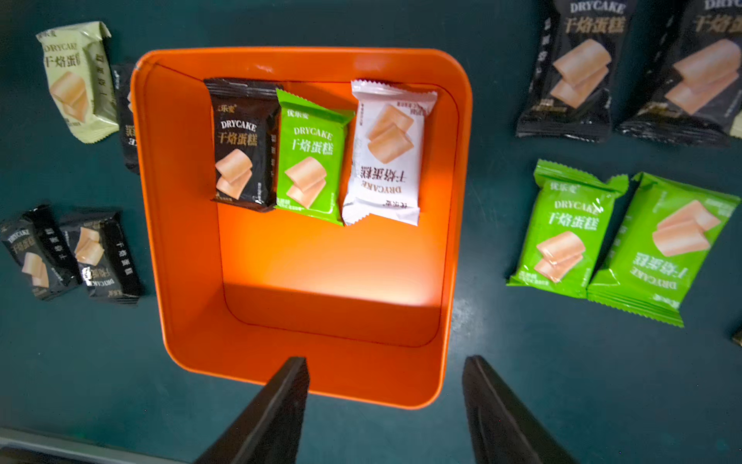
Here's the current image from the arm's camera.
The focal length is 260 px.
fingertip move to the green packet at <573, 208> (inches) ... right by 4.7, then up by 1.0, then forward by 3.6
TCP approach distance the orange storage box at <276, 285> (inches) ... 4.5
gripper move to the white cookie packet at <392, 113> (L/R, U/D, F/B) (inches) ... right by 0.2, then up by 2.9, then forward by 4.6
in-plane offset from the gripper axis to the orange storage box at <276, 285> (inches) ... left by 3.5, then down by 2.0
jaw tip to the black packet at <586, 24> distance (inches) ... 7.8
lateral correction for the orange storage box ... left
